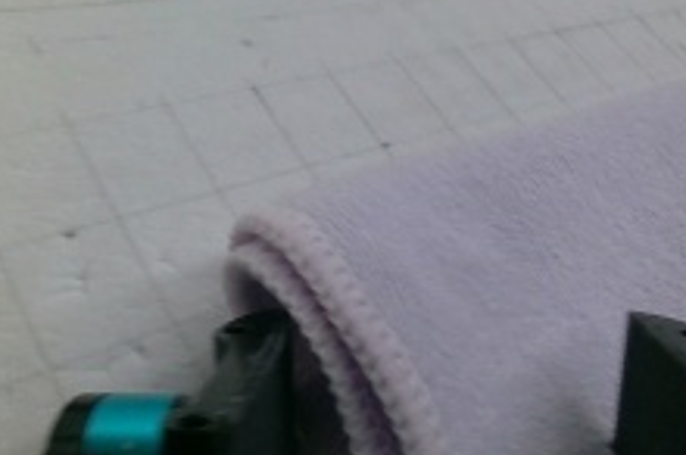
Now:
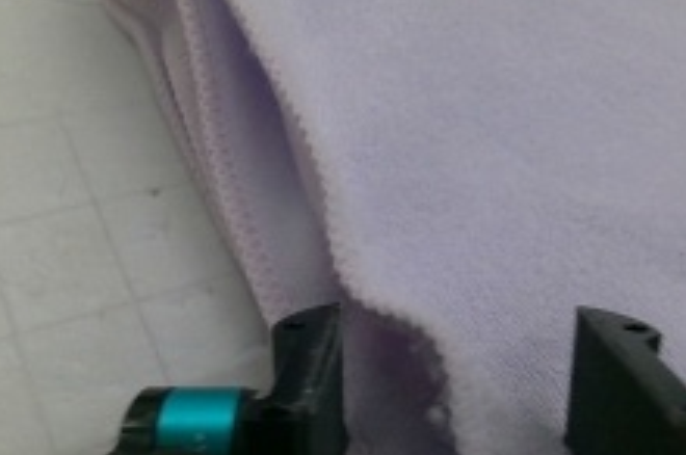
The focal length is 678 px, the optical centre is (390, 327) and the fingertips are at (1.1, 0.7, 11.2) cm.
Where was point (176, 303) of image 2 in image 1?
[99, 368]
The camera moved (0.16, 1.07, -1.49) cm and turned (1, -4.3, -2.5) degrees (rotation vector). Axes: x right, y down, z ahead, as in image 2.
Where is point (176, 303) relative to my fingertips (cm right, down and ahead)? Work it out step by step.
Match in image 1: (99, 368)
Lens distortion: small
Corrected for the turn = (99, 368) rotated by (-1, 4.3, 2.5) degrees = (156, 367)
Parallax in y = 367 - 303 = 64 px
Pixels from centre = 367 - 327 = 40 px
Depth = (focal length * move down - pixels from centre * move ahead) / parallax = (678 * 1.07 - 40 * (-1.49)) / 64 = (725.46 - (-59.6)) / 64 = 785.06 / 64 = 12.3 cm
Right of the camera = (x - centre x) * depth / focal length = (176 - 390) * 12.3 / 678 = -3.9 cm
Down from the camera = (y - centre y) * depth / focal length = (303 - 327) * 12.3 / 678 = -0.4 cm
From the fingertips = (right, down, depth) - fingertips = (-3.9, -0.4, 12.3) - (1.1, 0.7, 11.2) = (-5.0, -1.1, 1.1) cm
Between the fingers? maybe
